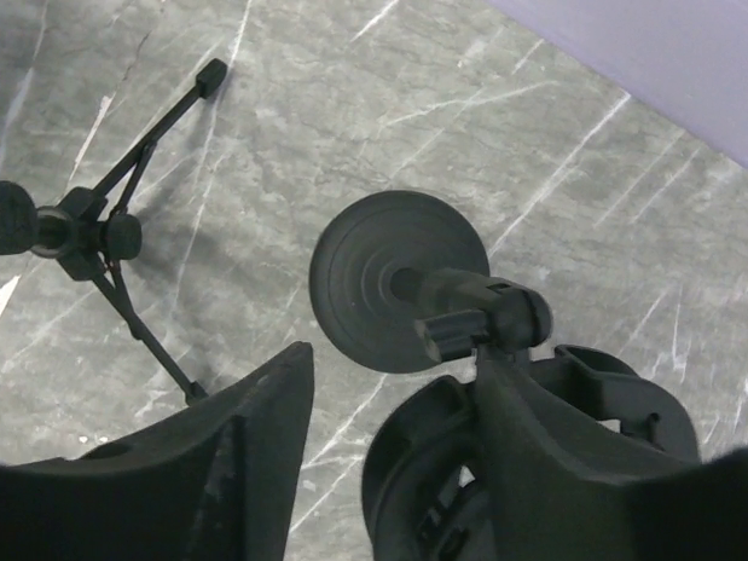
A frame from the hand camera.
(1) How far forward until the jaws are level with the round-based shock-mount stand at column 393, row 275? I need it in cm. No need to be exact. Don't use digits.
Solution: Twelve centimetres
